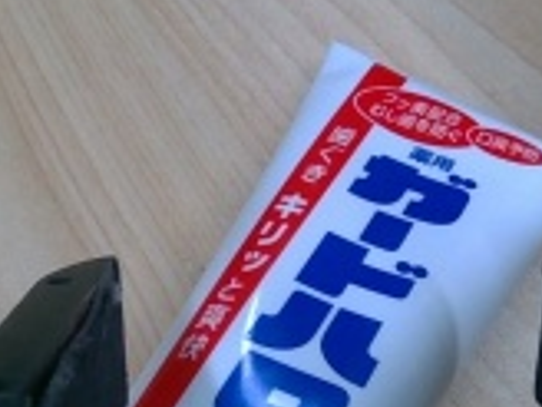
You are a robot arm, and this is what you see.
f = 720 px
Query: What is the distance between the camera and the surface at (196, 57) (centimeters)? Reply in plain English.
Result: Roughly 16.9 cm.
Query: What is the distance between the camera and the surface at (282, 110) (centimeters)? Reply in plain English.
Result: Roughly 16.3 cm.
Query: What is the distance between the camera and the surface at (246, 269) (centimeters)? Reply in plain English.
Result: Roughly 11.8 cm.
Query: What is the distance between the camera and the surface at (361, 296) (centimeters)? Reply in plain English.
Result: Roughly 11.7 cm.
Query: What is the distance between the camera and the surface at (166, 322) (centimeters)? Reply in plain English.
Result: Roughly 14.2 cm.
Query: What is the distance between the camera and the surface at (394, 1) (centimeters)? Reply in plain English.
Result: Roughly 17.6 cm.
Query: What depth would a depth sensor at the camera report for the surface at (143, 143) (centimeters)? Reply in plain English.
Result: Roughly 15.9 cm.
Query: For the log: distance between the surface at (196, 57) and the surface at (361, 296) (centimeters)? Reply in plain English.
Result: The distance is about 7.8 cm.
